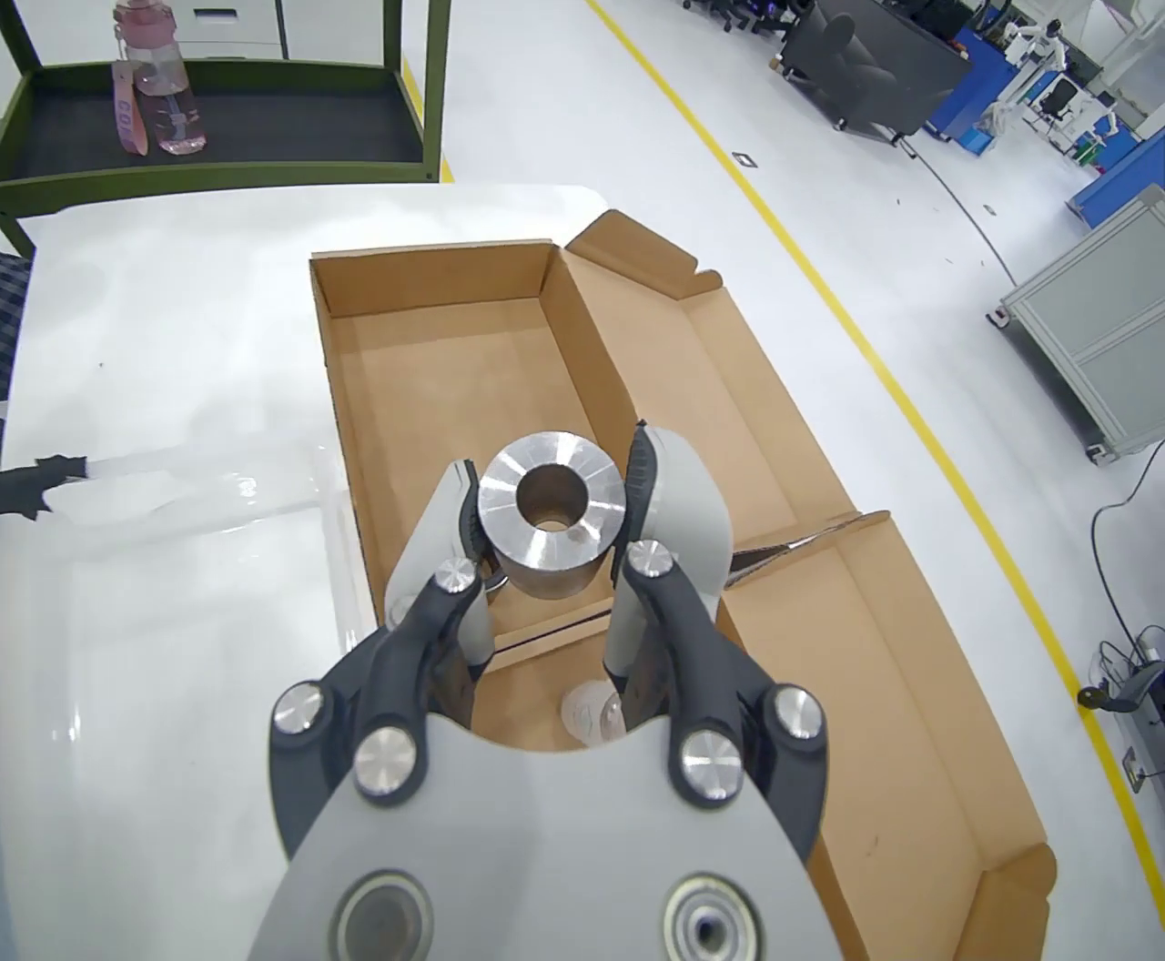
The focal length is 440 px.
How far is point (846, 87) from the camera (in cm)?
259.9
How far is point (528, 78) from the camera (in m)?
1.87
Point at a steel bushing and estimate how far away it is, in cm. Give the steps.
Pixel: (547, 542)
Edges: (491, 543), (621, 480)
Size in pixels = √((621 − 491)² + (543 − 480)²) = 144 px
Actual size ≈ 3.7 cm
Depth = focal length × actual size ÷ size in pixels = 440 × 3.7 ÷ 144 = 11.3 cm
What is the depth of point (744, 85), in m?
2.62
